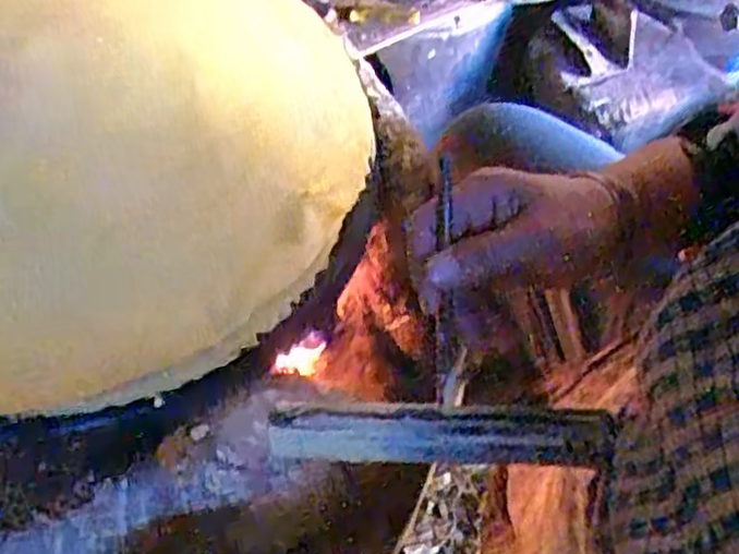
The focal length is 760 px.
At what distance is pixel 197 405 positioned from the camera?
526 mm

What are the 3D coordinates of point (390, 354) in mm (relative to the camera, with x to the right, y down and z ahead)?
(20, 72, 706)

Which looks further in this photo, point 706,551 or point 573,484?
point 573,484

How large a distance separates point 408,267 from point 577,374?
0.18 meters

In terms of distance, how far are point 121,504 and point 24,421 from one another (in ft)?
0.28

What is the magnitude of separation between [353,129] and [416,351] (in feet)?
0.70

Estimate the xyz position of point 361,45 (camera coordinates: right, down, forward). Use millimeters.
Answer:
(-10, -284, 935)

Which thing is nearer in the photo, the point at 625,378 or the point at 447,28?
the point at 625,378

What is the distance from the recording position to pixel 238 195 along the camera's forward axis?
609 mm

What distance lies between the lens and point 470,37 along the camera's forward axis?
1.01 meters

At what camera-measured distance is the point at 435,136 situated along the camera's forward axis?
1.08m

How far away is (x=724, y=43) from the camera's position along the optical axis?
1.00m

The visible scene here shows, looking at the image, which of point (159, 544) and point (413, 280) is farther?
point (413, 280)

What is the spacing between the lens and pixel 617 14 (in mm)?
1022

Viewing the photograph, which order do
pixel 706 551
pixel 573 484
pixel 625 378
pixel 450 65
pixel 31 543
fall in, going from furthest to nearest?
pixel 450 65, pixel 625 378, pixel 31 543, pixel 573 484, pixel 706 551

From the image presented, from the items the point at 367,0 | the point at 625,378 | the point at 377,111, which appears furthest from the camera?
the point at 367,0

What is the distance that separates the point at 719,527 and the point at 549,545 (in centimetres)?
20.3

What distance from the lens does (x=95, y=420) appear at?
50.0 cm

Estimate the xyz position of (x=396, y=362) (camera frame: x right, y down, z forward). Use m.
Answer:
(0.025, 0.079, 0.707)

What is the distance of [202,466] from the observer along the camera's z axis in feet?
1.72

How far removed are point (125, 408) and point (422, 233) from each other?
308mm

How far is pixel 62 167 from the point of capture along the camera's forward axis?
59.3cm

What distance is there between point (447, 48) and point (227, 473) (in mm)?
678
